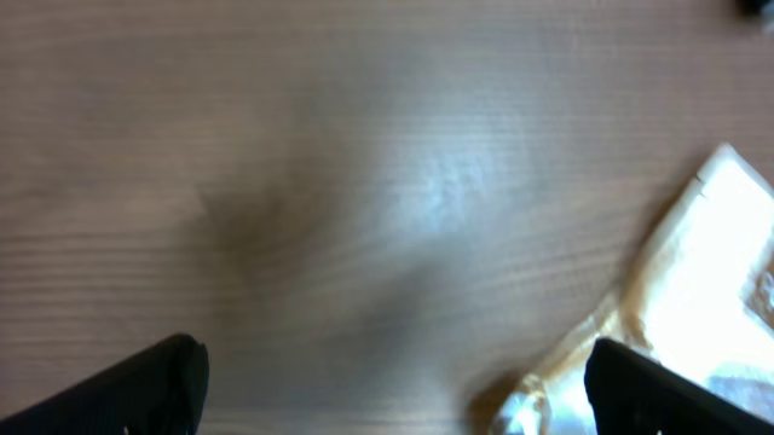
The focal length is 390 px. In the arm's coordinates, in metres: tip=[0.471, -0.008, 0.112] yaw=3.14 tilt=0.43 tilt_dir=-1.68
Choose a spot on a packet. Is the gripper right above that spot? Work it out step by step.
Packet: pixel (689, 314)
Going straight down, the gripper lands at: (375, 274)
Offset right in the image ≈ 0.178 m
Offset up in the image ≈ -0.023 m
Image right, in the arm's axes = (cos(yaw), sin(yaw)) = (cos(3.14), sin(3.14)) = (-1.000, 0.002)
Image up, in the arm's axes = (-sin(yaw), cos(yaw)) = (-0.002, -1.000)
Move = offset right · image right + offset up · image up = 0.178 · (-1.000, 0.002) + (-0.023) · (-0.002, -1.000) = (-0.178, 0.023) m
Target = tip + move = (0.471, -0.008) + (-0.178, 0.023) = (0.293, 0.015) m
Distance to move = √((-0.178)² + 0.023²) = 0.179 m
Lined up (within 0.02 m)? 0.179 ≥ 0.02, so no
